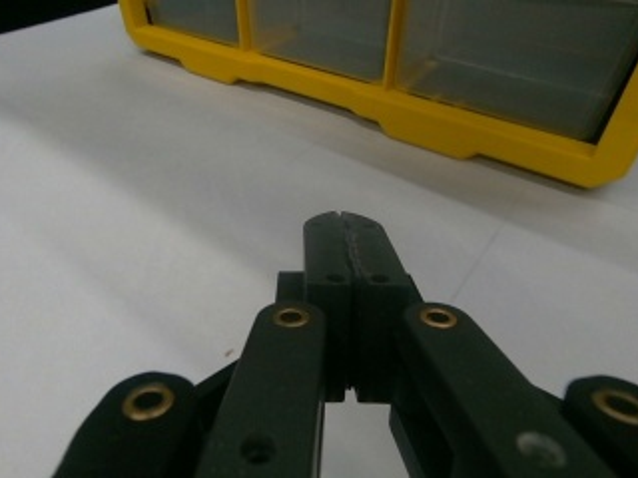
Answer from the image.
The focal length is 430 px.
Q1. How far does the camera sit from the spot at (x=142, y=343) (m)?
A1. The depth of the spot at (x=142, y=343) is 0.160 m.

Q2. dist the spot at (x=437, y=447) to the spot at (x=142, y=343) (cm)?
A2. The real-world distance between the spot at (x=437, y=447) and the spot at (x=142, y=343) is approximately 12.5 cm.

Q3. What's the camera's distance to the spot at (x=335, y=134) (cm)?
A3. The depth of the spot at (x=335, y=134) is 28.1 cm.

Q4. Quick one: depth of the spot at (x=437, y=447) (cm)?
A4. The spot at (x=437, y=447) sits 6.8 cm from the camera.

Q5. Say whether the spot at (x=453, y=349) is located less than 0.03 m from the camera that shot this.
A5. No

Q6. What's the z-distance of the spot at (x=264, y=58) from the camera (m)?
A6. The spot at (x=264, y=58) has a depth from the camera of 0.312 m.

